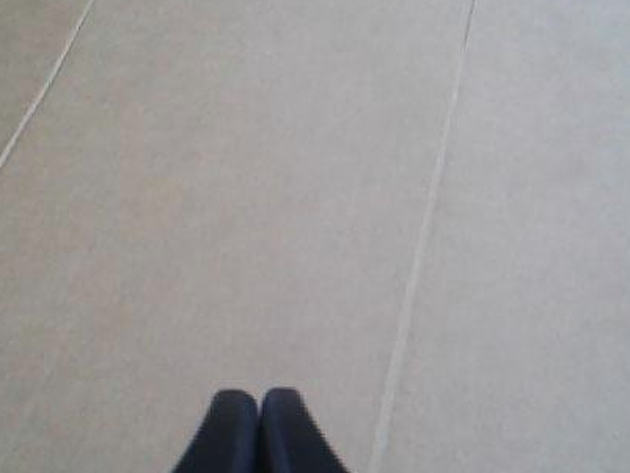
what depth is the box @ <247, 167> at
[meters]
0.314 m
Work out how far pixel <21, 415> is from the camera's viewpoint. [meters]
0.259 m
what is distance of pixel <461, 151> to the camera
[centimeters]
31.4 cm
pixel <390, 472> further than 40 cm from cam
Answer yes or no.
No
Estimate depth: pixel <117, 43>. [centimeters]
35.9 cm
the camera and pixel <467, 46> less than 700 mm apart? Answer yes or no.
Yes
